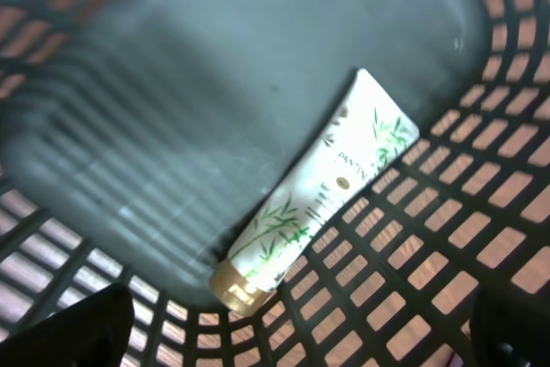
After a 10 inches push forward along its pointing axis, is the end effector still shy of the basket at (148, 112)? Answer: No
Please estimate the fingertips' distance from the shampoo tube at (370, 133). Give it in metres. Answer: About 0.194 metres from the shampoo tube at (370, 133).
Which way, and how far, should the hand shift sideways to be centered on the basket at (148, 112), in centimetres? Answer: Looks like 11.0 centimetres to the left.
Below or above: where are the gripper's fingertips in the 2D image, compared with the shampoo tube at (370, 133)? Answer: In the 2D image, the gripper's fingertips are below the shampoo tube at (370, 133).
